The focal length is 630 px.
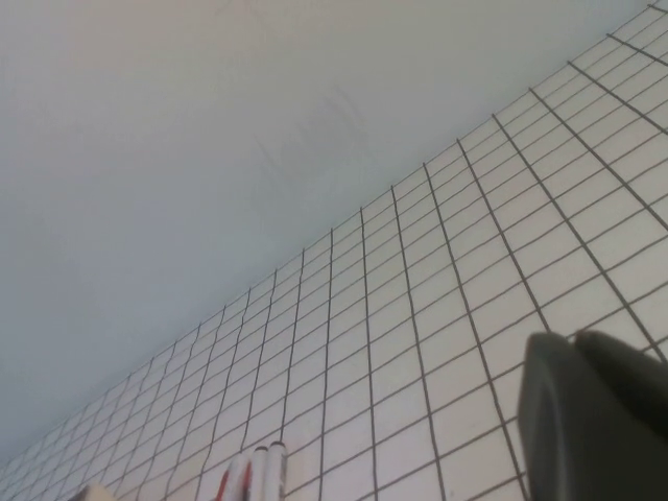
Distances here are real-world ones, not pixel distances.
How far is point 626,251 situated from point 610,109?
0.668ft

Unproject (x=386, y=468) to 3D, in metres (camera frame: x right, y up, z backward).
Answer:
(0.040, -0.140, -0.419)

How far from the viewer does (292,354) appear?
0.631 m

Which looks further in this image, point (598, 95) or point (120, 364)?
point (120, 364)

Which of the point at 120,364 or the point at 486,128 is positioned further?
the point at 120,364

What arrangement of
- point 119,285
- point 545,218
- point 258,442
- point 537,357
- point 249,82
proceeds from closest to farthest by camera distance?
1. point 537,357
2. point 545,218
3. point 258,442
4. point 249,82
5. point 119,285

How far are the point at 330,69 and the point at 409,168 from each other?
0.153 metres

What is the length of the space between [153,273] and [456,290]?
46.5 cm

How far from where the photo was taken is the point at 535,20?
677mm

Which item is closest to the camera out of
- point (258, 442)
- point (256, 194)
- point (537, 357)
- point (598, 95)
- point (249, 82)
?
point (537, 357)

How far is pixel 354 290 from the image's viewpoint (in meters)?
0.642

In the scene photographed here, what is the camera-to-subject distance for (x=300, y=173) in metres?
0.765

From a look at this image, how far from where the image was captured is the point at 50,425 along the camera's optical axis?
38.76 inches

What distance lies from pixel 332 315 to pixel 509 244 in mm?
199

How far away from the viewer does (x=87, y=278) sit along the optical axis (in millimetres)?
838

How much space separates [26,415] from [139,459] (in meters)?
0.388

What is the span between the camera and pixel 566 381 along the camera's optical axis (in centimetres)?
8.4

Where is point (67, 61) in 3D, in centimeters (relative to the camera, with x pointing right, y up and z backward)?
(-27.9, 21.3, -68.8)

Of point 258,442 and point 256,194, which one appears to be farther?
point 256,194

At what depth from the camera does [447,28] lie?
26.75 inches

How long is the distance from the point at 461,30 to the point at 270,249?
349mm

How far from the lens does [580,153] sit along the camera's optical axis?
1.780ft

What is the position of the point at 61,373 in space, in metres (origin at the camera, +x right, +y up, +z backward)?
(-0.389, -0.170, -0.935)
